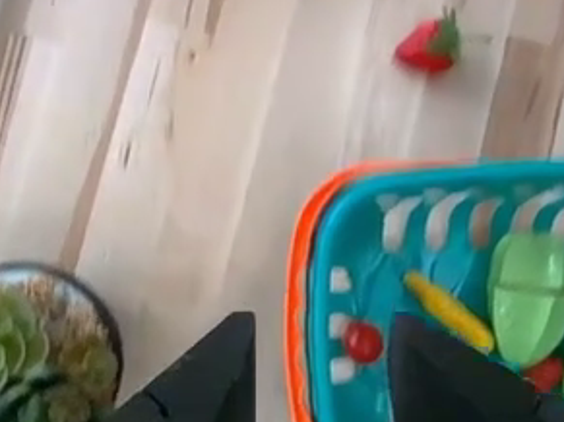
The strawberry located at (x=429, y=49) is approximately 36 millimeters in width.
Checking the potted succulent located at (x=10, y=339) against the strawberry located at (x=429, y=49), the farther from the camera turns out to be the strawberry.
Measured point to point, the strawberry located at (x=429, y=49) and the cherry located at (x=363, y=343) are 176 millimeters apart.
